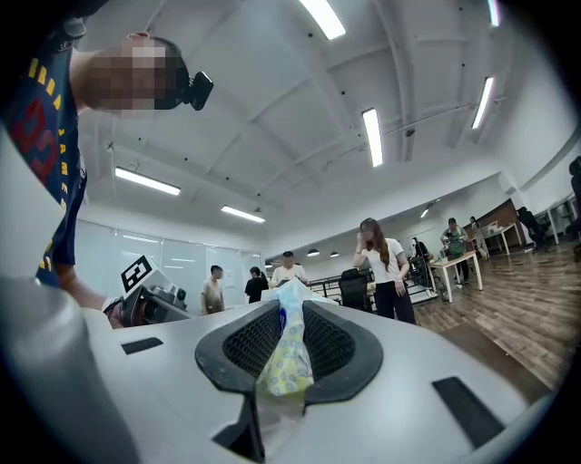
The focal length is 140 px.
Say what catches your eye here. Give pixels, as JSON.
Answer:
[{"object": "packet", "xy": [285, 358]}]

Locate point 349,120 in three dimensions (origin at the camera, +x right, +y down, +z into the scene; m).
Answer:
(1.115, -2.153, 2.044)

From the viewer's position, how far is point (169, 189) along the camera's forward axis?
185.9cm

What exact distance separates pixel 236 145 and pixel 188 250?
2.619 m

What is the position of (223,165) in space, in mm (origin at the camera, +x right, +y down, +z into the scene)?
(-1497, -1533, 2683)

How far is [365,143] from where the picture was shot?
6.374ft

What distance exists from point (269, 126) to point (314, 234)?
2883 millimetres

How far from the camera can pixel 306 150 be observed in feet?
8.969

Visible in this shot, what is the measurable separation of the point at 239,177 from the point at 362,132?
2.978m

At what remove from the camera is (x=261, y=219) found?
348.4 cm

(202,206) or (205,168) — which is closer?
(205,168)

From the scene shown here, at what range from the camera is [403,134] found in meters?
2.042

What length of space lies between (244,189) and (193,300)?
3043mm

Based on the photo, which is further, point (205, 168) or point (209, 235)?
point (209, 235)

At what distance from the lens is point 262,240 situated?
506.8cm

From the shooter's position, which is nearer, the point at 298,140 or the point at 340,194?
the point at 298,140

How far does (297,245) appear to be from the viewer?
13.686 feet

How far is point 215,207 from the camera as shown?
382.2 centimetres
